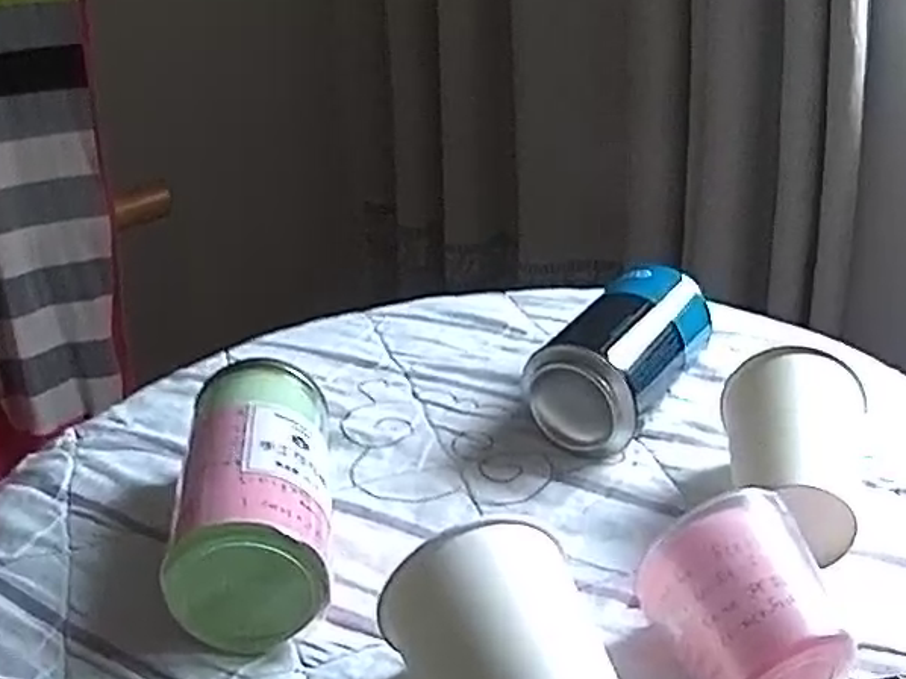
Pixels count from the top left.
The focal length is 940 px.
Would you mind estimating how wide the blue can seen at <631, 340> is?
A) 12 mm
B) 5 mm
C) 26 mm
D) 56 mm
D
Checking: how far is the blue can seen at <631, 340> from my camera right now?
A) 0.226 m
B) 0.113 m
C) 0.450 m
C
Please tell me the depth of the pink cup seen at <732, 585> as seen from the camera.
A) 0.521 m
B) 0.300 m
B
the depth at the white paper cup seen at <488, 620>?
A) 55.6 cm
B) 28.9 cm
B
